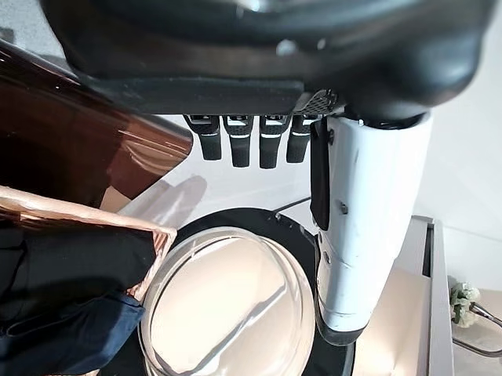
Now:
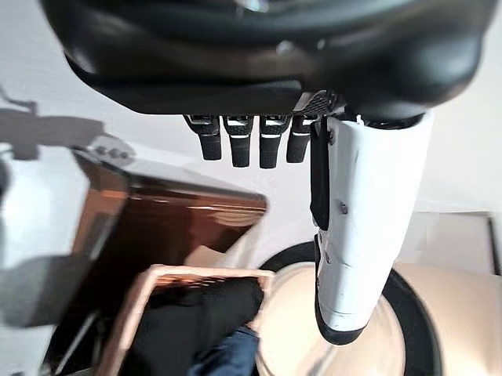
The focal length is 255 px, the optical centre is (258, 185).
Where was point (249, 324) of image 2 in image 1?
[132, 291]
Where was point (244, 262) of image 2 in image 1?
[175, 222]
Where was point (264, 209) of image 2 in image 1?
[187, 150]
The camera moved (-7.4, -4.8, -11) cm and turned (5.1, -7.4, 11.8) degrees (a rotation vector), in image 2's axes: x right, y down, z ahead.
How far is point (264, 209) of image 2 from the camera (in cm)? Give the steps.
Same point in image 1: (187, 150)
Lens distortion: small
Without the rotation = (187, 150) rotated by (-5.1, 7.4, -11.8) degrees = (218, 185)
Disparity in x = 218 - 264 = -46 px
Pixels from centre = 218 - 258 = -40 px
Depth = (focal length · move right - pixels from centre · move ahead) / disparity = (255 · (-7.4) - (-40) · (-11)) / (-46) = (-1887 - 440) / (-46) = -2327 / (-46) = 50.6 cm
